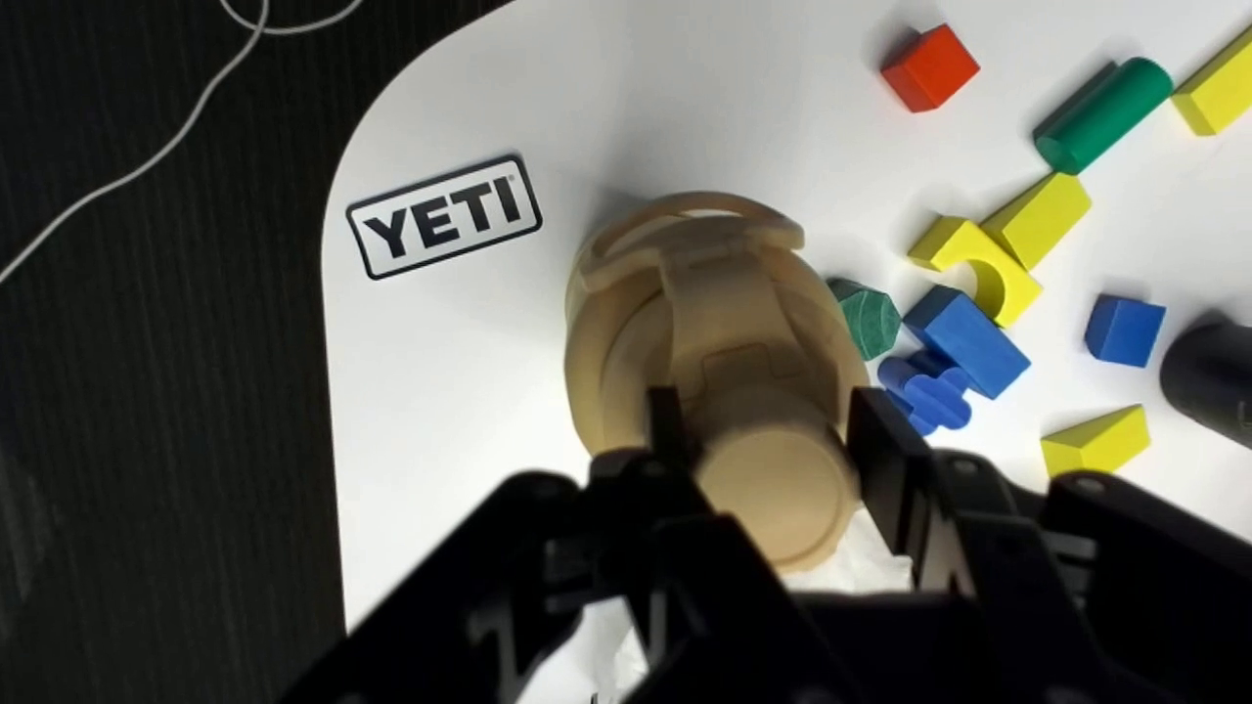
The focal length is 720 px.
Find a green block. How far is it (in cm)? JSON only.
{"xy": [871, 314], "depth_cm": 37.9}
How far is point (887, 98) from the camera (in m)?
0.391
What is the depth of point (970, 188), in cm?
40.5
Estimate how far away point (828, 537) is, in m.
0.160
